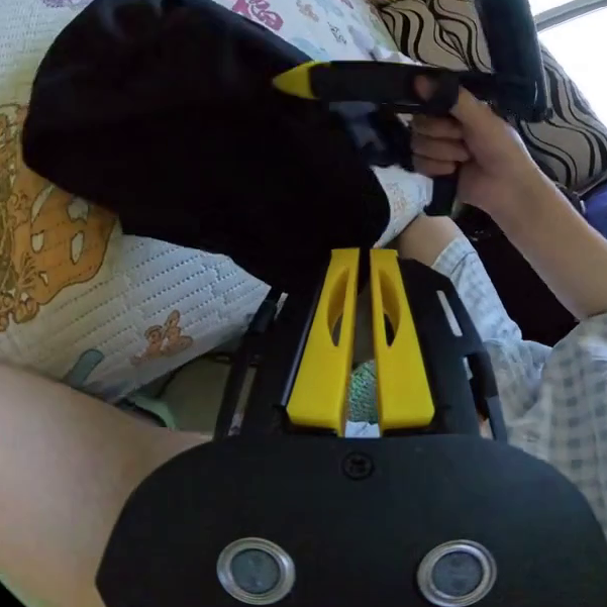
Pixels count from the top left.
<question>the camera and point column 423, row 33 less than 2 m apart?</question>
<answer>Yes.</answer>
<question>Which one is more in the foreground, point column 596, row 174 or point column 393, row 189?</question>
<answer>Point column 393, row 189.</answer>
<question>Nearer to camera: point column 590, row 91, or point column 305, row 2?</question>
<answer>Point column 305, row 2.</answer>
